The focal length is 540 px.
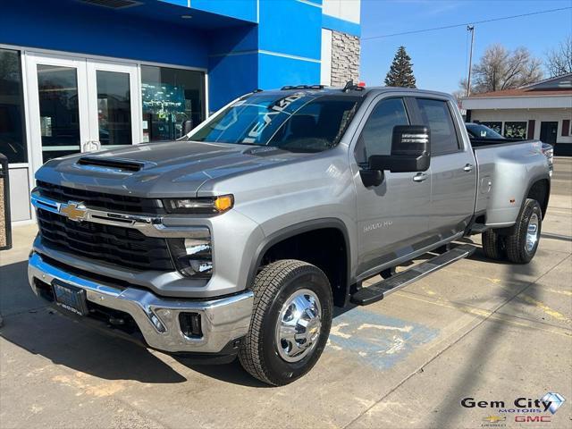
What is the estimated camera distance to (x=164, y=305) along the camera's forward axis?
9.65 ft

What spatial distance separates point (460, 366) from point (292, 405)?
1.35 meters

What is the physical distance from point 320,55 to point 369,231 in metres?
9.25

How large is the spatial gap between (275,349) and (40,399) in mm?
1542

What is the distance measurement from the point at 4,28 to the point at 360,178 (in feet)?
22.3

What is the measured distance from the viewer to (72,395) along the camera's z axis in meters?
3.48

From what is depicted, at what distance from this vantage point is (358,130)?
4.05m

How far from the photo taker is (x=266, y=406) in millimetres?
3346

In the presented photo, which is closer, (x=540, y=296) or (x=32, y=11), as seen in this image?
(x=540, y=296)

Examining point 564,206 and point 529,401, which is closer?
point 529,401

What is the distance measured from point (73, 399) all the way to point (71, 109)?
22.3 feet

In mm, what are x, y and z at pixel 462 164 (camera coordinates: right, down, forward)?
(1731, -486, 5258)

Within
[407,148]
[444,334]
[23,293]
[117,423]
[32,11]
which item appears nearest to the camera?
[117,423]

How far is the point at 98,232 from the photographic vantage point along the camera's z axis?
327 cm

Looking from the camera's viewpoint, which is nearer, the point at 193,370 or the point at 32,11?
the point at 193,370

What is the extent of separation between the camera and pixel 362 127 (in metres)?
4.09

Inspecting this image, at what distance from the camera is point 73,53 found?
8.95 meters

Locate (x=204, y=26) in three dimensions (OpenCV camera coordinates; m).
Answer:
(-1.64, -3.78, 10.77)

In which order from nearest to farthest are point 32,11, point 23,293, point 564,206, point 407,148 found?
point 407,148 → point 23,293 → point 32,11 → point 564,206

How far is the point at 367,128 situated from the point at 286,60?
301 inches

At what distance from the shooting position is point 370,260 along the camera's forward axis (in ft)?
13.8

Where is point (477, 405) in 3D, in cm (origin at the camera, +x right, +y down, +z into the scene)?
(122, 121, 341)

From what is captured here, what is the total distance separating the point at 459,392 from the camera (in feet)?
11.6
